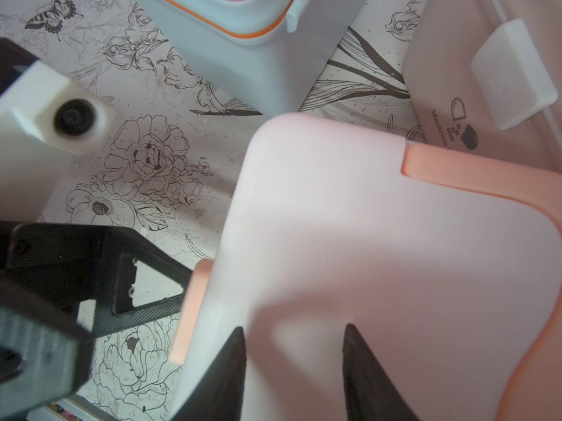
depth from camera for point (x=38, y=287)
A rough figure will do. Don't use digits.
=> Thirteen centimetres
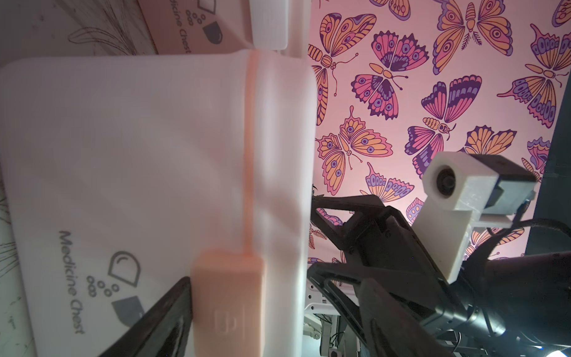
depth from camera for point (x=379, y=185)
A rough figure will do. Don't use digits.
=> Seventy centimetres
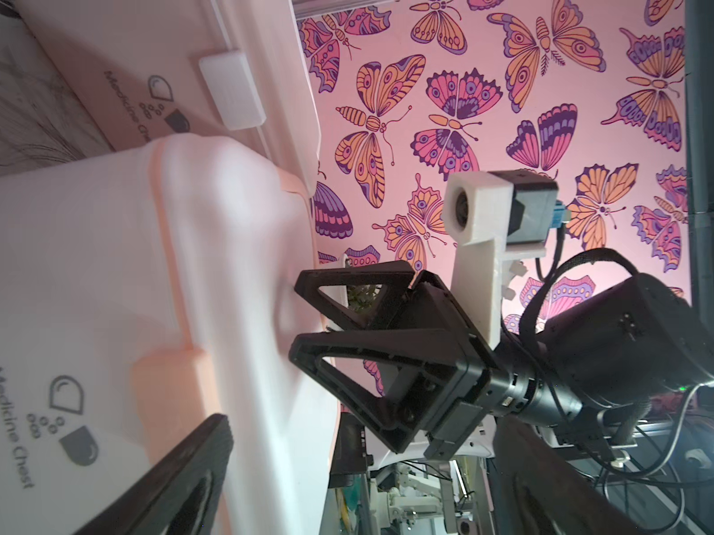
depth from camera for point (x=214, y=22)
A rough figure will do. Don't use digits.
=> Nineteen centimetres
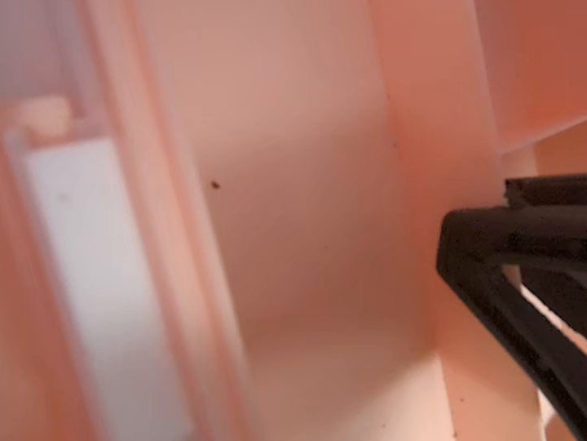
depth from camera for point (x=147, y=110)
A rough figure will do. Don't use digits.
=> Six centimetres
